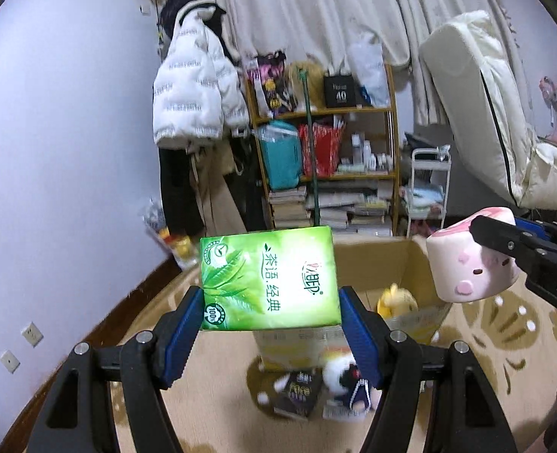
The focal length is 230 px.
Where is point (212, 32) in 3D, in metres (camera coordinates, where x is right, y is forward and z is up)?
(-0.314, 0.813, 0.952)

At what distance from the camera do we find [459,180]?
1128mm

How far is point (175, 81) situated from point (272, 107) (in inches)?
18.88

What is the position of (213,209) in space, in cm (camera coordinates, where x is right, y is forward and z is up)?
(-34.0, 119.6, 9.0)

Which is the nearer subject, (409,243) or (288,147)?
(409,243)

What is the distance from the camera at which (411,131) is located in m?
1.116

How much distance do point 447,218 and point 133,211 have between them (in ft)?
6.218

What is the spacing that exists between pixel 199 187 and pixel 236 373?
38.20 inches

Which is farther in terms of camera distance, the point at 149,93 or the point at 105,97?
the point at 149,93

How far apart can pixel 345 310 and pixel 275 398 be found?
0.239m

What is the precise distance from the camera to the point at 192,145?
3.108 ft

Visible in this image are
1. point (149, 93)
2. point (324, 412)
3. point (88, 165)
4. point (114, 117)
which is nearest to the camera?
point (324, 412)

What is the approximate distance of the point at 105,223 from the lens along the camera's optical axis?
91.1cm

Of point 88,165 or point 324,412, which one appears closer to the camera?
point 324,412

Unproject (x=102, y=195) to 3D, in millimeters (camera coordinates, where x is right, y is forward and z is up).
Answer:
(-844, 886, 155)

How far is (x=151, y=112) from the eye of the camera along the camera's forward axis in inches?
43.16

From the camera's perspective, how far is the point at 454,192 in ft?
3.855

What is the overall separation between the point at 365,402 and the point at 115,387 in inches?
15.06

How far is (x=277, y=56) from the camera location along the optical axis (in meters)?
0.898

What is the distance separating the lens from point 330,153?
1.058m

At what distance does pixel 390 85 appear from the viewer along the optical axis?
83.6 cm

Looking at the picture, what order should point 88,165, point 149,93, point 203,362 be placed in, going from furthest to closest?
point 149,93 → point 88,165 → point 203,362

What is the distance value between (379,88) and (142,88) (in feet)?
4.124
